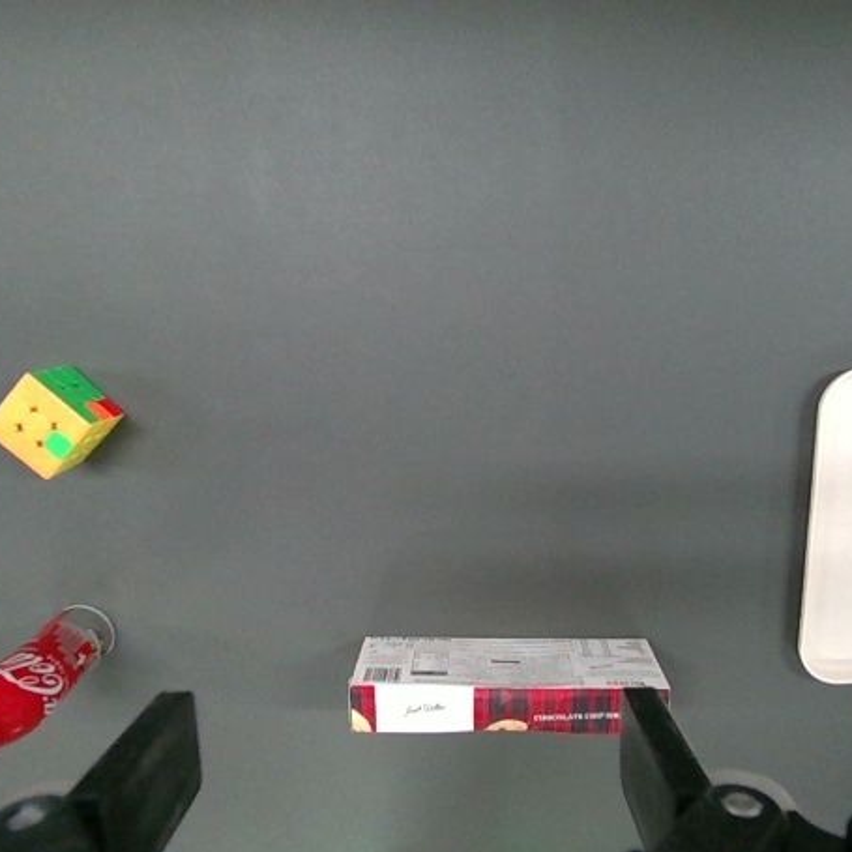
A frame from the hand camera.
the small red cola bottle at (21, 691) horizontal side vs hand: Left.
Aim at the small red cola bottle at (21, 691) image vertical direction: Down.
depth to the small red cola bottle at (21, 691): 49 cm.
